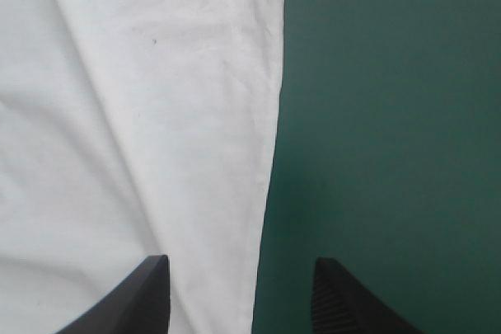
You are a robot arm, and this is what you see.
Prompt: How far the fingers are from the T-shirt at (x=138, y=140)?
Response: 0.166 m

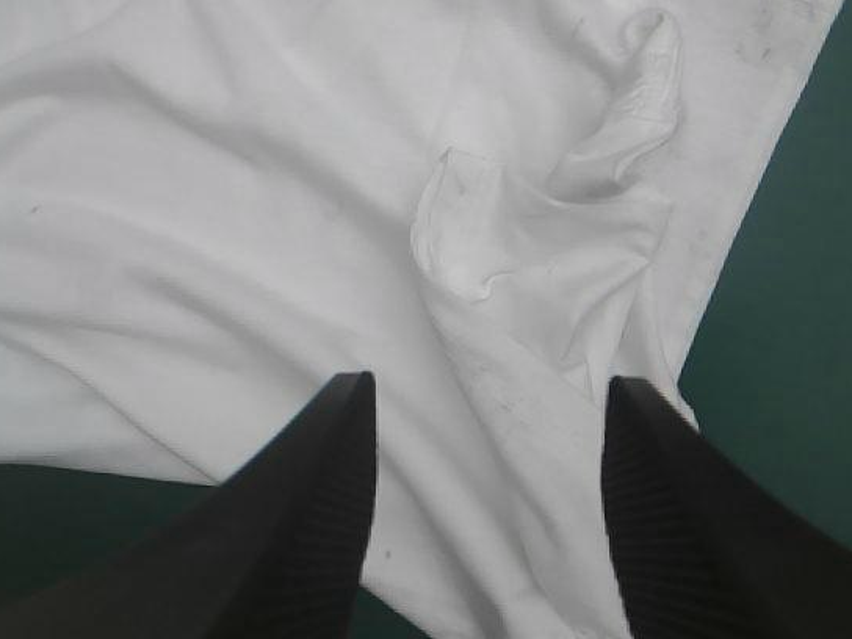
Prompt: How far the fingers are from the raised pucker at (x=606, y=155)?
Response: 0.174 m

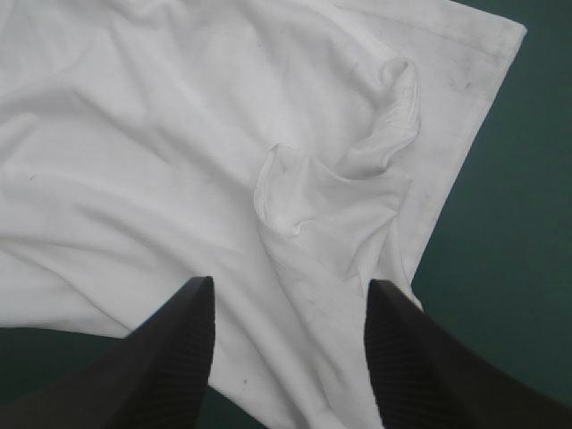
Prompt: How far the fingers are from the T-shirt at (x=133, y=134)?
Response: 0.239 m

